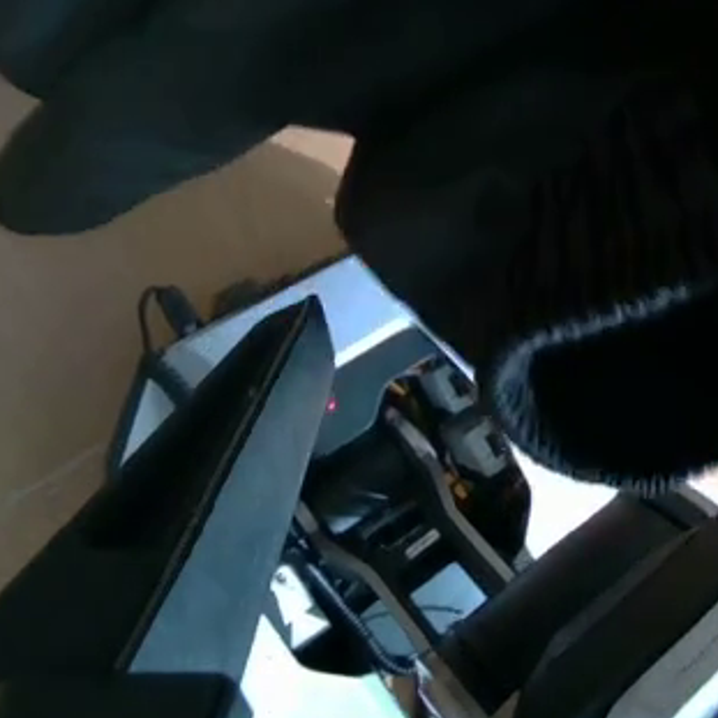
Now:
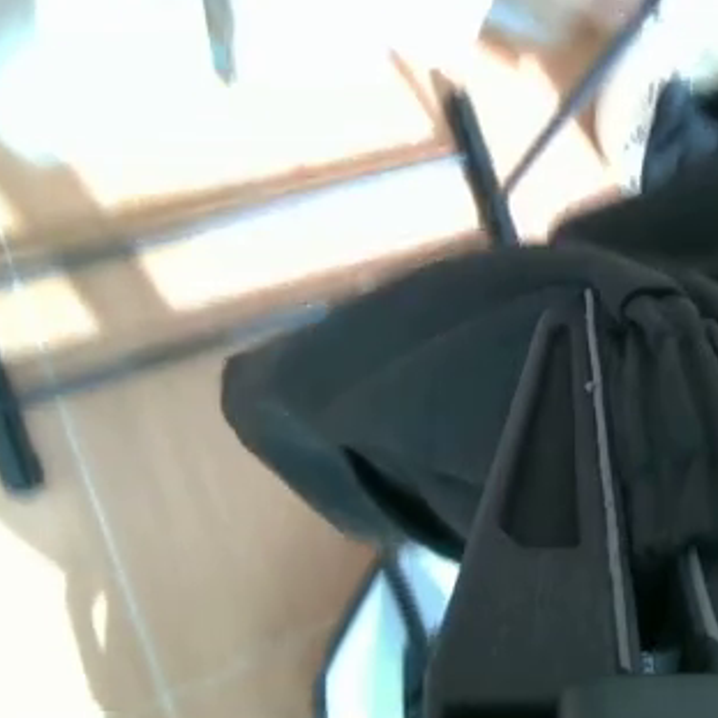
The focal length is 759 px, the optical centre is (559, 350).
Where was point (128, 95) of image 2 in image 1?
out of view
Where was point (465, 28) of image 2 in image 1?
out of view
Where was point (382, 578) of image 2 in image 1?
[149, 383]
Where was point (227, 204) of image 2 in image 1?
out of view
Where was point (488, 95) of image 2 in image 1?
out of view
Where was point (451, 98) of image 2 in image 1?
out of view
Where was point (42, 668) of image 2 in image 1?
out of view
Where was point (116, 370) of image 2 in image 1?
out of view
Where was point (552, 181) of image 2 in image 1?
out of view
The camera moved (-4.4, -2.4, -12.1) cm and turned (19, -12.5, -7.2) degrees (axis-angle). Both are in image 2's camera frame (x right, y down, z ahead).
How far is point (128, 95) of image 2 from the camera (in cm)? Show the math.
In image 1: out of view, so can't triangulate
Depth by eye ≈ 108.8 cm
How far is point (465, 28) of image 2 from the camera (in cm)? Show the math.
In image 1: out of view, so can't triangulate
Depth by eye ≈ 117.8 cm
